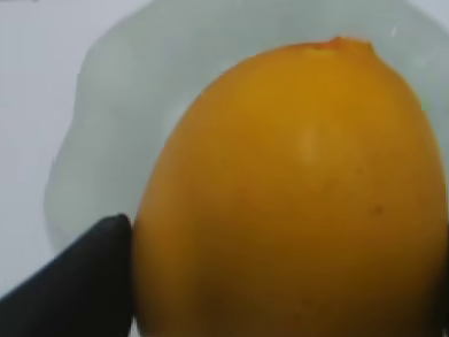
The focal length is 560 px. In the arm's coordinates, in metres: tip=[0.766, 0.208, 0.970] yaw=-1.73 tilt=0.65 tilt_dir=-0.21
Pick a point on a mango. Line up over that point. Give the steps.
Mango: pixel (293, 231)
Going straight down, the gripper lands at: (287, 275)
Offset right in the image ≈ -0.001 m
Offset up in the image ≈ 0.007 m
Image right, in the arm's axes = (cos(yaw), sin(yaw)) = (cos(-1.73), sin(-1.73)) = (-0.159, -0.987)
Image up, in the arm's axes = (-sin(yaw), cos(yaw)) = (0.987, -0.159)
Move = offset right · image right + offset up · image up = -0.001 · (-0.159, -0.987) + 0.007 · (0.987, -0.159) = (0.007, 0.000) m
New position = tip + move = (0.766, 0.208) + (0.007, 0.000) = (0.773, 0.208) m
Length of the move = √(0.007² + 0.000²) = 0.007 m
Lined up before moving (within 0.02 m)? 0.007 < 0.02, so yes
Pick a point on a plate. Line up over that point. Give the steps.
Plate: pixel (114, 130)
Going straight down, the gripper lands at: (287, 275)
Offset right in the image ≈ -0.076 m
Offset up in the image ≈ 0.067 m
Image right, in the arm's axes = (cos(yaw), sin(yaw)) = (cos(-1.73), sin(-1.73)) = (-0.159, -0.987)
Image up, in the arm's axes = (-sin(yaw), cos(yaw)) = (0.987, -0.159)
Move = offset right · image right + offset up · image up = -0.076 · (-0.159, -0.987) + 0.067 · (0.987, -0.159) = (0.078, 0.064) m
New position = tip + move = (0.766, 0.208) + (0.078, 0.064) = (0.844, 0.272) m
Length of the move = √(0.078² + 0.064²) = 0.101 m
Lined up before moving (within 0.02 m)? 0.101 ≥ 0.02, so no
